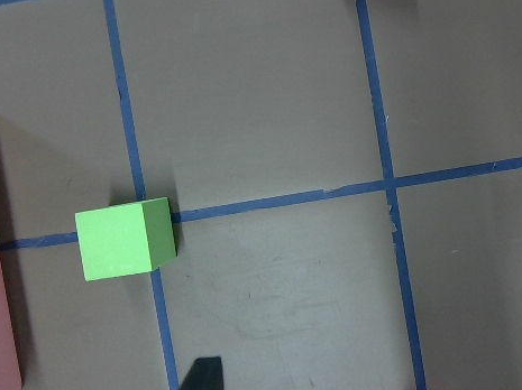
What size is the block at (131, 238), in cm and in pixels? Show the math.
Real size ≈ 8.0 cm
Edges: (80, 246), (172, 232)
Size in pixels = √((172 − 80)² + (246 − 232)²) = 93 px
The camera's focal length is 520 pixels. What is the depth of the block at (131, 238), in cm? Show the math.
Distance = focal length × real size ÷ size in pixels = 520 × 8.0 ÷ 93 = 44.7 cm
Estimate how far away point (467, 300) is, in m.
0.502
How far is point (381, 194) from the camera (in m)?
0.501
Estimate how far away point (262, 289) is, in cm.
50.9
